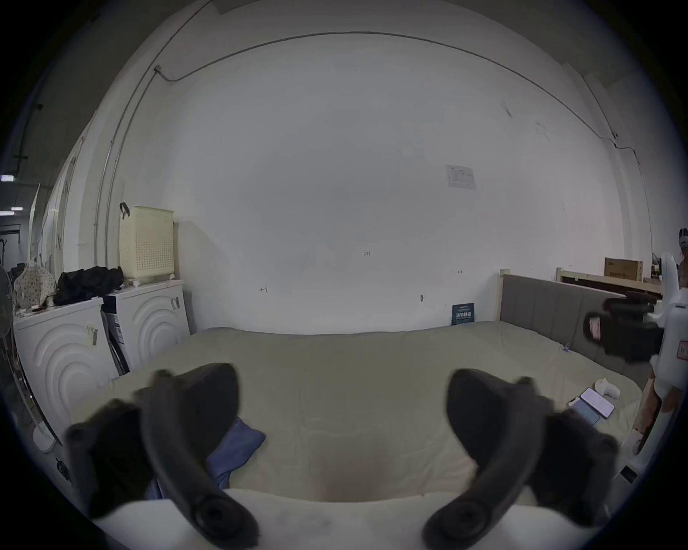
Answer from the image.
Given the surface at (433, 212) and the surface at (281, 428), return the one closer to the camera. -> the surface at (281, 428)
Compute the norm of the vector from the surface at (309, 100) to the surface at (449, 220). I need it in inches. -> 49.8 inches
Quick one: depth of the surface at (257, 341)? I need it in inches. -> 40.2 inches
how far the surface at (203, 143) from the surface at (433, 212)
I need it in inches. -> 68.9 inches
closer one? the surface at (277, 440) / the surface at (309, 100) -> the surface at (277, 440)
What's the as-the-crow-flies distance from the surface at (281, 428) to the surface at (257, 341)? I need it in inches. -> 26.6 inches
